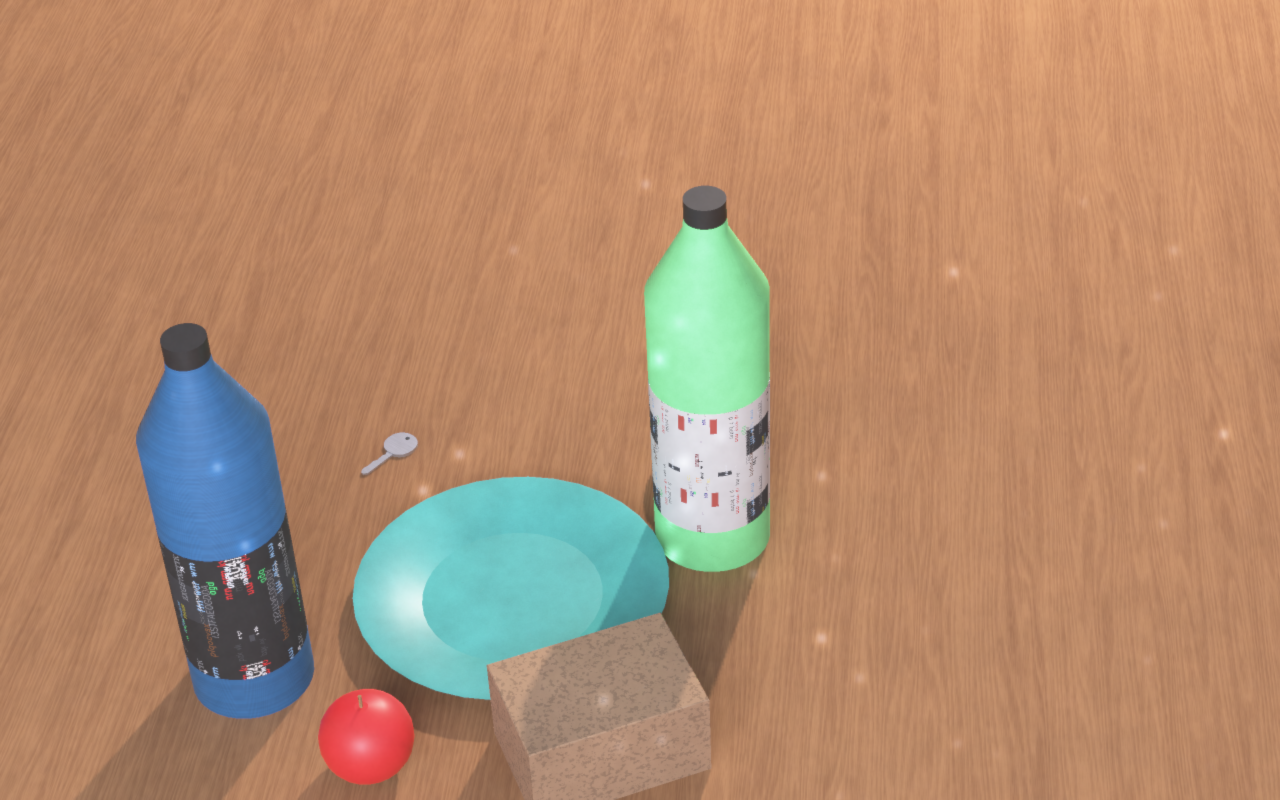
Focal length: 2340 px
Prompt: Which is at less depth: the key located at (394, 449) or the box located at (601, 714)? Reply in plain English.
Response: The box.

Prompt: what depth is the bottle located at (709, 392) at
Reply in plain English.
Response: Somewhere near 1.6 m.

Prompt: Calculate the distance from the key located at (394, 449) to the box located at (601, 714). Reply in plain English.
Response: Somewhere around 0.4 m.

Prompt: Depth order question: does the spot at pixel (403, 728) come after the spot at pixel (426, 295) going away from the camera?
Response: Nope

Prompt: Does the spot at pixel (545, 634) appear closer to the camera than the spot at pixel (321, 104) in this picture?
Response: Yep

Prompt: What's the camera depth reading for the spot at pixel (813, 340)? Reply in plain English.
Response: Somewhere near 2.0 m.

